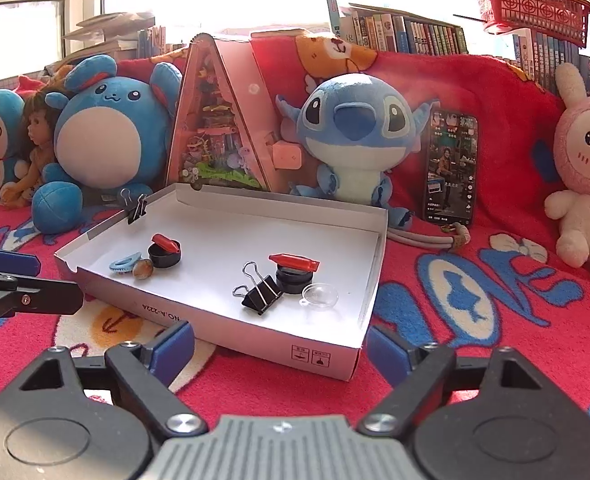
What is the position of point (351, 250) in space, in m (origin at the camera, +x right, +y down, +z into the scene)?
(0.062, 0.011, 0.365)

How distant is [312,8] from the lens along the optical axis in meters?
0.597

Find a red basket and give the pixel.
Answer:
(531, 2)

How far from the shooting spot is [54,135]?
0.421 metres

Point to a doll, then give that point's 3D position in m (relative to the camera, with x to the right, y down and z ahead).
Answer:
(39, 147), at (-0.472, -0.175, 0.476)

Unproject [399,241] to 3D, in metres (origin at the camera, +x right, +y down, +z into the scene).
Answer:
(0.122, 0.001, 0.384)

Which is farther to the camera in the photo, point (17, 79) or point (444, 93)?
point (17, 79)

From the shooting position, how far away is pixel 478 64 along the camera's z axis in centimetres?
38.5

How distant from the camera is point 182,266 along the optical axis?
331 mm

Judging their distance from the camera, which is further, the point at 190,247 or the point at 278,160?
the point at 278,160

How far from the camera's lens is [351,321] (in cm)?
26.9

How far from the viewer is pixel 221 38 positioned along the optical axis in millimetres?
367

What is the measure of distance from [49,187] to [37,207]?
3.2 cm

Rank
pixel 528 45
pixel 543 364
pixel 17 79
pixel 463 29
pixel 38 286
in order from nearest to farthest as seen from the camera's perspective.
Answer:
pixel 38 286 → pixel 543 364 → pixel 528 45 → pixel 463 29 → pixel 17 79

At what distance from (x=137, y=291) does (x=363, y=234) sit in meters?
0.259

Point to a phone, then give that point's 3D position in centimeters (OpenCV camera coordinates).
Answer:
(451, 165), at (22.0, -10.5, 43.0)

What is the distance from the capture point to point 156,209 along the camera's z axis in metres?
0.429

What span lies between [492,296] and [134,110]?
50.4cm

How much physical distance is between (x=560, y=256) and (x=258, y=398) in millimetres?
404

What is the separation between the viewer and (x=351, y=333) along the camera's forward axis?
257 mm
